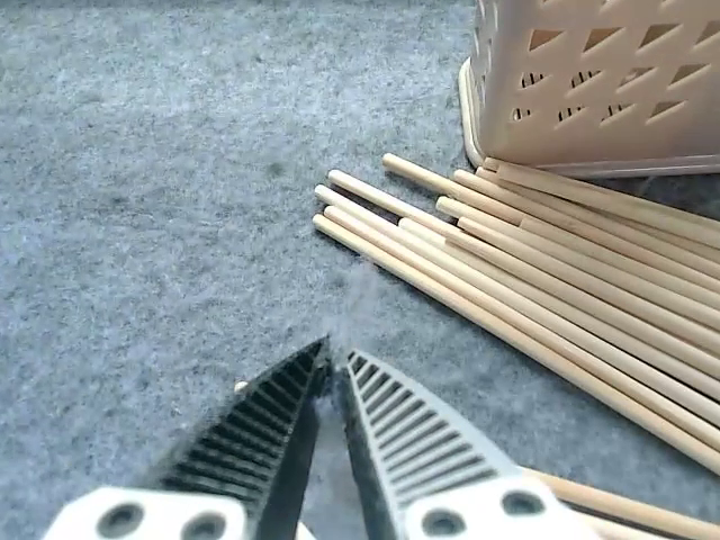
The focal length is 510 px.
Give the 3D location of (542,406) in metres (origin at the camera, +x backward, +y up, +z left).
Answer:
(-0.165, -0.044, -0.059)

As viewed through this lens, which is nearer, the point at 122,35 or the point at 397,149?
the point at 397,149

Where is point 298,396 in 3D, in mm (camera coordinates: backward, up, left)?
(-111, -28, 13)

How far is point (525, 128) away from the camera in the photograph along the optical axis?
0.592ft

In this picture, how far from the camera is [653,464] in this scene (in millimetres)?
155

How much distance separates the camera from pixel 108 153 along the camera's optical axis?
0.230 m

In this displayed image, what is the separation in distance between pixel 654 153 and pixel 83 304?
0.224m

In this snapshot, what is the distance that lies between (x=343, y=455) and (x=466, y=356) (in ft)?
0.173

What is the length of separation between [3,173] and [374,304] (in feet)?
0.593

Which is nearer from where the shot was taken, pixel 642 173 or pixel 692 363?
pixel 692 363

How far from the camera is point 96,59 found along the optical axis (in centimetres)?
25.8

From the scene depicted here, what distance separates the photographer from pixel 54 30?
27.2 cm

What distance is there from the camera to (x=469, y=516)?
2.84 inches

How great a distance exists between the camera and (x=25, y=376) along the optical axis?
186 mm

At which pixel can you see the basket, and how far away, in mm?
[596, 79], 159 mm

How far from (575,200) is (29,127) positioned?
24.6cm

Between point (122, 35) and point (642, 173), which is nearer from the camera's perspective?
point (642, 173)

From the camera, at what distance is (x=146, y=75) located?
0.819ft
